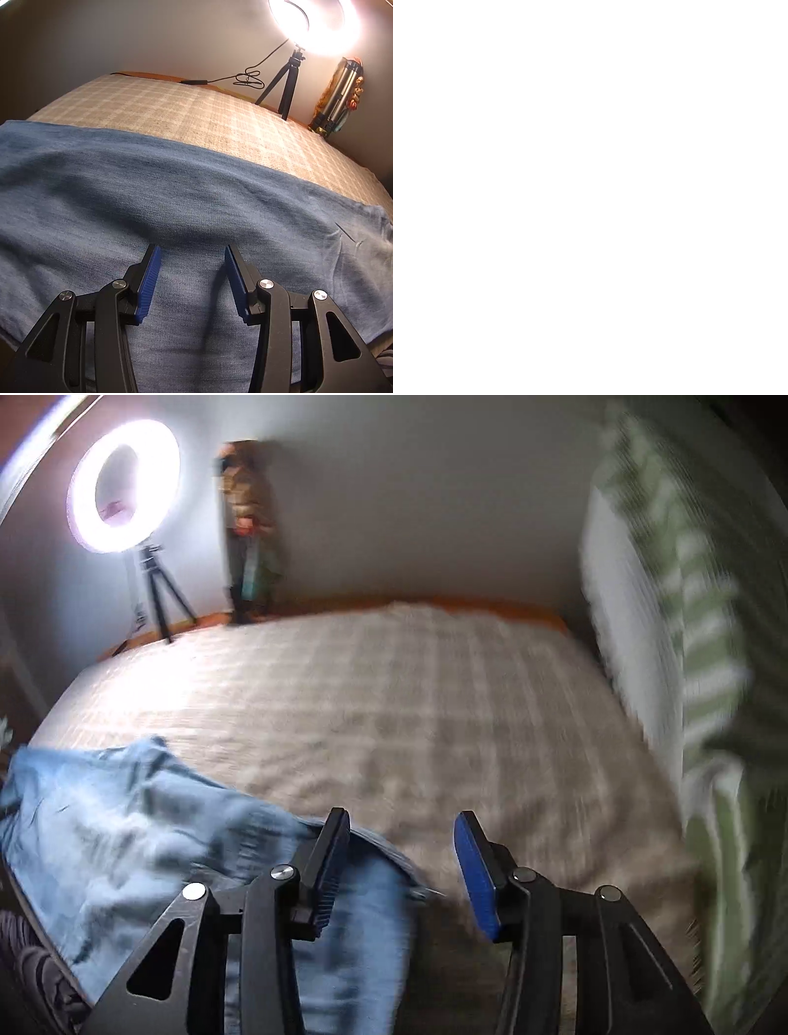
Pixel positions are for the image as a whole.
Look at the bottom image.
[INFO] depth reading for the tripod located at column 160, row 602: 430 mm
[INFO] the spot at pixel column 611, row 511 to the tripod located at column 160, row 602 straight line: 775 mm
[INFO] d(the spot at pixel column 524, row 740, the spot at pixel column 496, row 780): 52 mm
